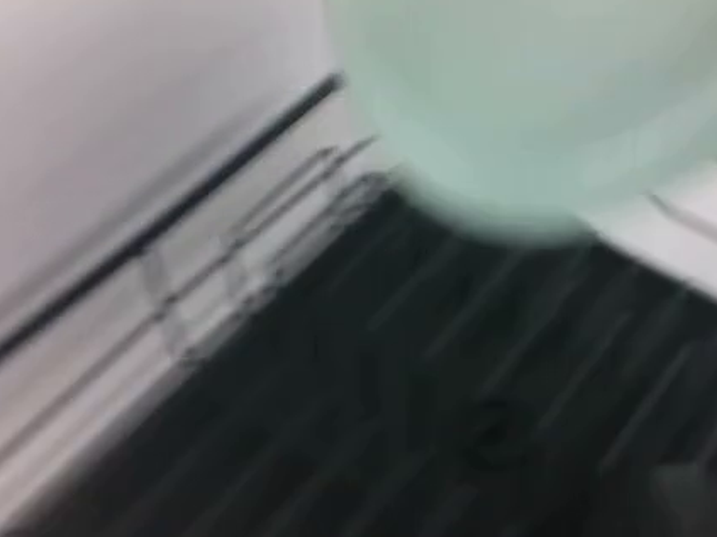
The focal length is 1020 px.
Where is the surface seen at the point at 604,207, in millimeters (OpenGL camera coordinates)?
(79, 20, -329)

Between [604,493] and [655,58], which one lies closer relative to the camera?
[655,58]

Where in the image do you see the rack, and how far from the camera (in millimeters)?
[366, 463], 514 millimeters

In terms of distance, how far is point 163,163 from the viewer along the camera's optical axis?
0.568 meters

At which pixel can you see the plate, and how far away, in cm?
[602, 22], 31.1 cm

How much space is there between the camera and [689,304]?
57.2 centimetres

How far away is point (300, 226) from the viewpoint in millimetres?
624

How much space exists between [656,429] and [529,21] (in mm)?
284

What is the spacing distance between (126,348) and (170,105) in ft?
0.461

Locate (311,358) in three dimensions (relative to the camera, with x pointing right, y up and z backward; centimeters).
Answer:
(-2.6, -4.9, -55.8)

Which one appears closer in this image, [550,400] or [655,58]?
[655,58]

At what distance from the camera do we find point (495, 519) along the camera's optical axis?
49.2 cm

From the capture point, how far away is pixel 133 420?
1.781 feet

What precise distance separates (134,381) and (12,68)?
0.195 m

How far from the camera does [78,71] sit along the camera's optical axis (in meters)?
0.487

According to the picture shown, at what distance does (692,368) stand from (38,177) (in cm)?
34.9

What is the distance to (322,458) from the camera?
51.7 cm

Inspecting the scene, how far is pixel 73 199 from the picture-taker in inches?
20.74
